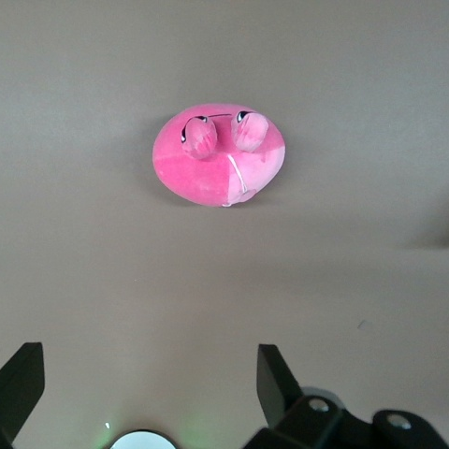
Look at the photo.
Quick check: width of the pink toy located at 219,152?
A) 12.7 inches
B) 7.2 inches
Answer: B
Along the viewing direction, how far away is the pink toy located at 219,152?
A) 51.0 inches
B) 36.3 inches
C) 25.8 inches
D) 18.4 inches
Answer: D
